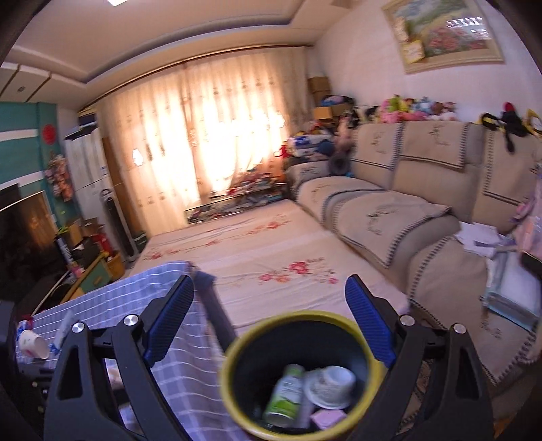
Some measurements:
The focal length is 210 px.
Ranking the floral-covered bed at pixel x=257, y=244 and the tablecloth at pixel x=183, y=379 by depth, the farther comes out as the floral-covered bed.
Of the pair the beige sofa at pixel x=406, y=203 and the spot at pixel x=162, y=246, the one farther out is the spot at pixel x=162, y=246.
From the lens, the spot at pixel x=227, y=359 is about 0.3 metres away.
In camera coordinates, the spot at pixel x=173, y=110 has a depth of 2.2 metres.
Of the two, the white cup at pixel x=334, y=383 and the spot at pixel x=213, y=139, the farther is the spot at pixel x=213, y=139.
